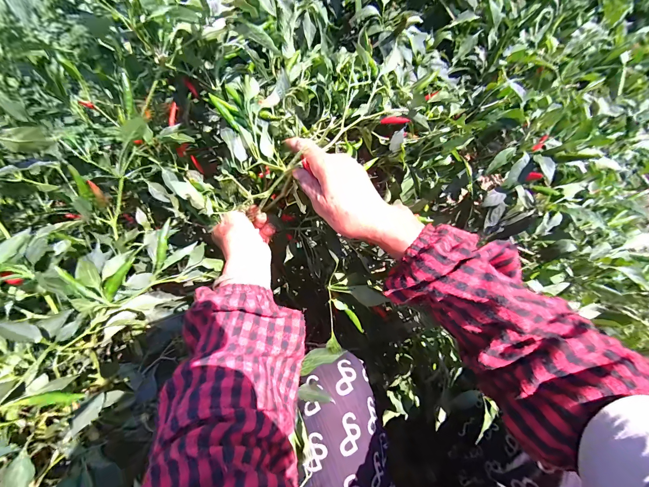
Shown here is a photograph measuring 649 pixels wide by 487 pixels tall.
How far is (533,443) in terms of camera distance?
0.227 meters

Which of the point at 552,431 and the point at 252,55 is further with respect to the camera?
the point at 252,55

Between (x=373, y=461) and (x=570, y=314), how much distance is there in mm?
255

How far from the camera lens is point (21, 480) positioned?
255 mm

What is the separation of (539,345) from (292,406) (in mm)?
233

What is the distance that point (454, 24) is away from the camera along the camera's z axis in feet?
1.418

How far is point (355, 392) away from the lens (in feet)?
1.105

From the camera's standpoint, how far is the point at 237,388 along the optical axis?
243 mm

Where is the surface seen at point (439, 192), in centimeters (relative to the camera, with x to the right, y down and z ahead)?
(15.2, -6.8, 38.4)

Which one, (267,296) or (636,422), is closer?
(636,422)

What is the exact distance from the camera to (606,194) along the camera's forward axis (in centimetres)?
32.8

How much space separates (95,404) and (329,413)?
0.230 metres

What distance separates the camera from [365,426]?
331 mm

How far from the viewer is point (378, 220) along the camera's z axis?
295 millimetres

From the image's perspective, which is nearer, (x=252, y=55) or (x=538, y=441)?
(x=538, y=441)

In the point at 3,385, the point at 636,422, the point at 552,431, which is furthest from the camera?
the point at 3,385

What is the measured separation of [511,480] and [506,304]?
0.305m

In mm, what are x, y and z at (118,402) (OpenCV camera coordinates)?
(-220, 170, 309)

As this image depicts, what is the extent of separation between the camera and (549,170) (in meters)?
0.297

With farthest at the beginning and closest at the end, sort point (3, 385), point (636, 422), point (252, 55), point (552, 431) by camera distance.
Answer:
1. point (252, 55)
2. point (3, 385)
3. point (552, 431)
4. point (636, 422)

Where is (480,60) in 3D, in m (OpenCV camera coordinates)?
(0.237, -0.277, 0.440)

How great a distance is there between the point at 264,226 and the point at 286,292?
0.293 meters

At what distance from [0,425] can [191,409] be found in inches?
7.56
